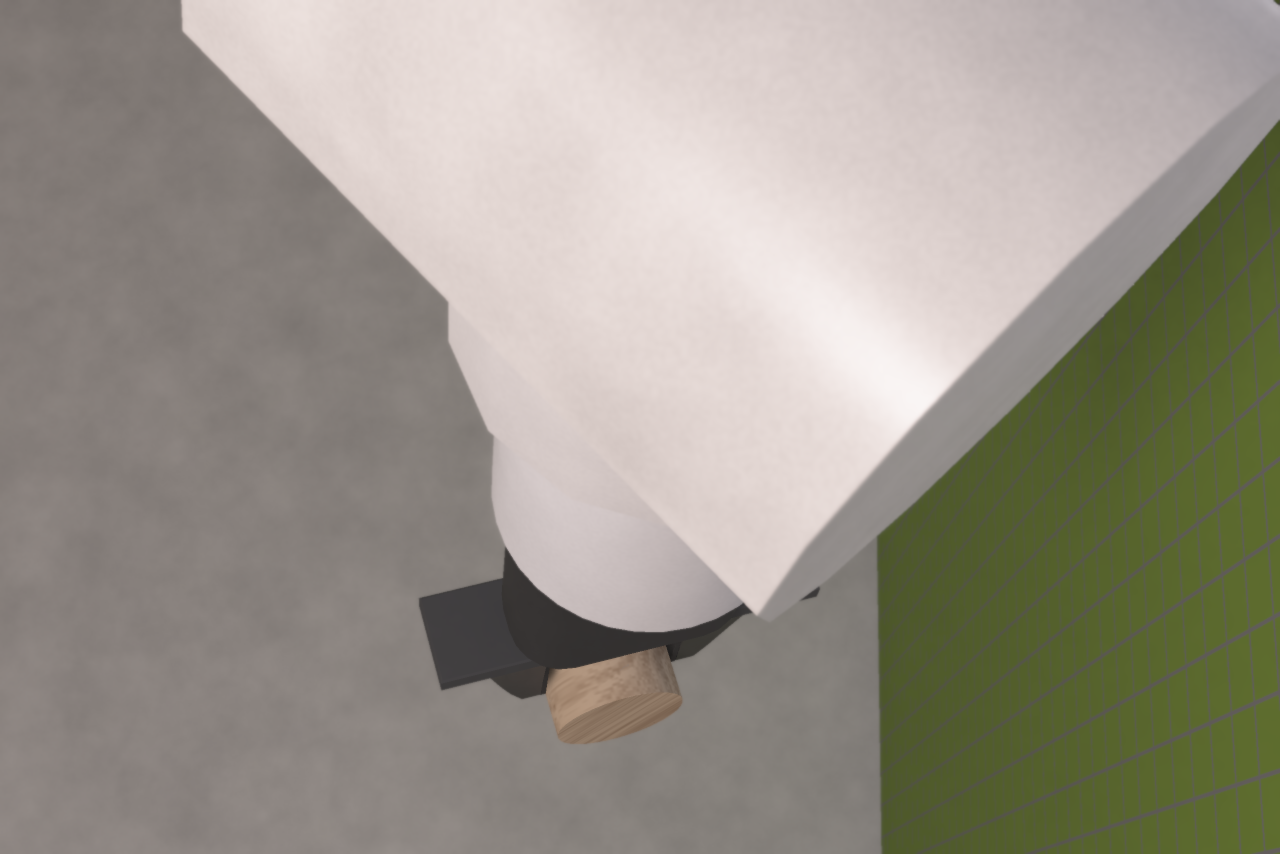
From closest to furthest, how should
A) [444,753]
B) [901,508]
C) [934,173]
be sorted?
[934,173], [901,508], [444,753]

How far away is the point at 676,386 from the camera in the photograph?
234mm

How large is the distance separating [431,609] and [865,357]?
24.9 centimetres

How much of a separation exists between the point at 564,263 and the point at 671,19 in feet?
0.108

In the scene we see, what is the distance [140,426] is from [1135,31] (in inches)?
58.66

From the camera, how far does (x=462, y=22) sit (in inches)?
9.19

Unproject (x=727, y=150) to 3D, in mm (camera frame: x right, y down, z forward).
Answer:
(10, -32, 222)

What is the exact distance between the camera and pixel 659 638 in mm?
446

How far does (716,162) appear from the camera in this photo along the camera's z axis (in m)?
0.223

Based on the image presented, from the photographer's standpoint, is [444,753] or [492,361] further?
[444,753]

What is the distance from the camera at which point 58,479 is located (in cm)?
161.7

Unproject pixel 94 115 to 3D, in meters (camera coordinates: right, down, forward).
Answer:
(-0.484, -0.276, 1.712)

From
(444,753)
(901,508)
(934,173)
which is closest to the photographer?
(934,173)

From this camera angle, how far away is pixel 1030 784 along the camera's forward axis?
100.7 cm

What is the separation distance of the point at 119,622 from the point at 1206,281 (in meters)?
1.091

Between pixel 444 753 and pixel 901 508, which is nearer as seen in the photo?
pixel 901 508

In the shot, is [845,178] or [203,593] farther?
[203,593]

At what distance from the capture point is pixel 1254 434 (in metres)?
0.668

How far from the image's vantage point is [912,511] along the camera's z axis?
1.427 meters

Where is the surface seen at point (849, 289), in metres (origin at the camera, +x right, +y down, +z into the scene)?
(0.024, -0.016, 0.219)

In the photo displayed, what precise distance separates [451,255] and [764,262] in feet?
0.169

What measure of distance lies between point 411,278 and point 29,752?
1.651 ft

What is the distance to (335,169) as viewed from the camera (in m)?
0.265
